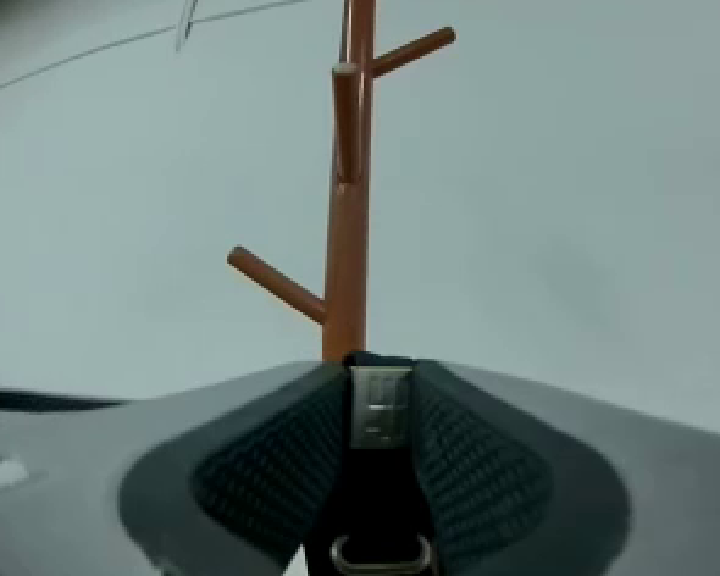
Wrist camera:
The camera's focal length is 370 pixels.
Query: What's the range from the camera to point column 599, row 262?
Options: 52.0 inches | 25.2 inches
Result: 25.2 inches
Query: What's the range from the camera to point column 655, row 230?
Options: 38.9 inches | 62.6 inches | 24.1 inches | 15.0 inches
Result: 24.1 inches
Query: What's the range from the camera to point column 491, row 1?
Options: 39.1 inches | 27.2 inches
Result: 27.2 inches
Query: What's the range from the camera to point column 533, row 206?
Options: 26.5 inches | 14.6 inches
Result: 26.5 inches
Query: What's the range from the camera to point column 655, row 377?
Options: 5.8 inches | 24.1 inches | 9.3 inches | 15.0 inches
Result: 24.1 inches
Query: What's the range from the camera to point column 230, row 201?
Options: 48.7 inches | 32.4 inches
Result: 32.4 inches
